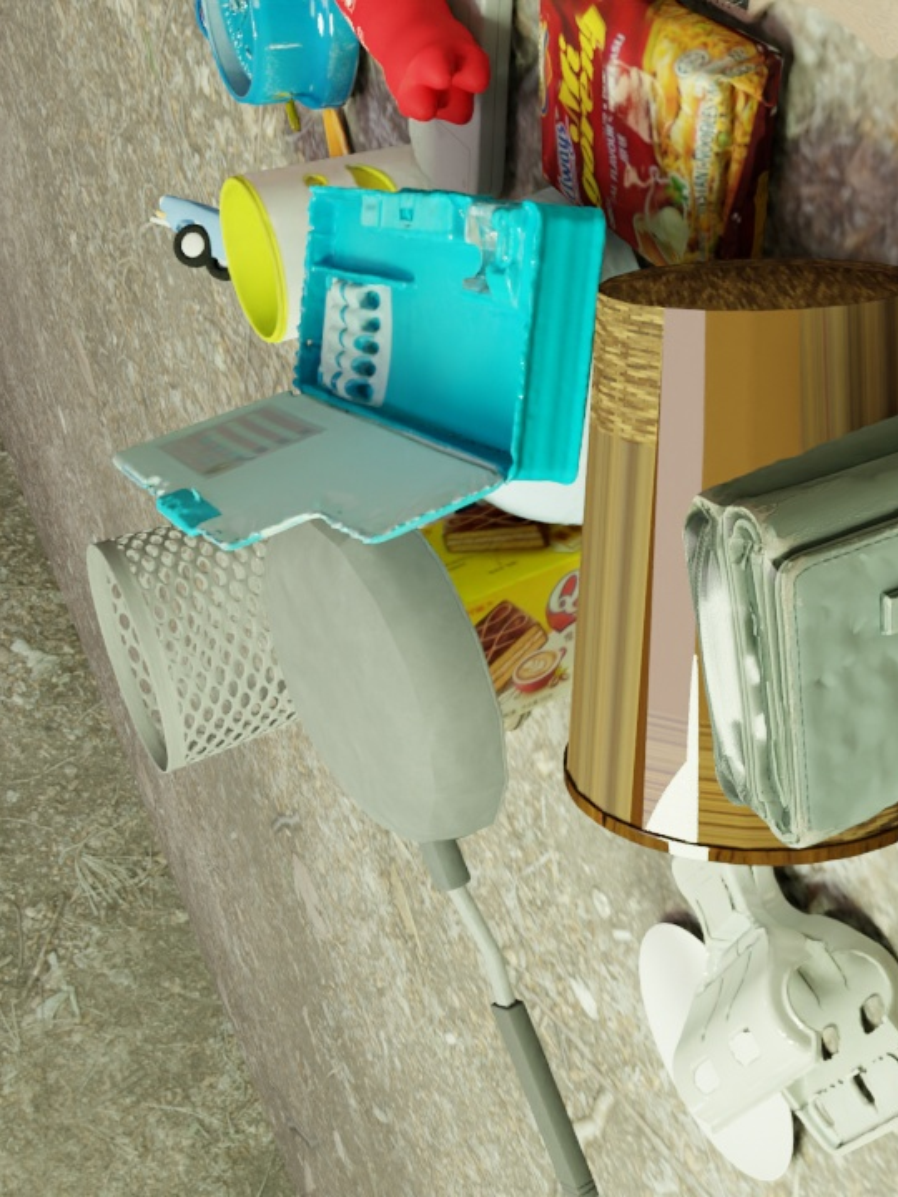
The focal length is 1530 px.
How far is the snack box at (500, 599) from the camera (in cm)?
72.5
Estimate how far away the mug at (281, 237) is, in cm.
77.2
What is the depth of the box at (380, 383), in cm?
58.4
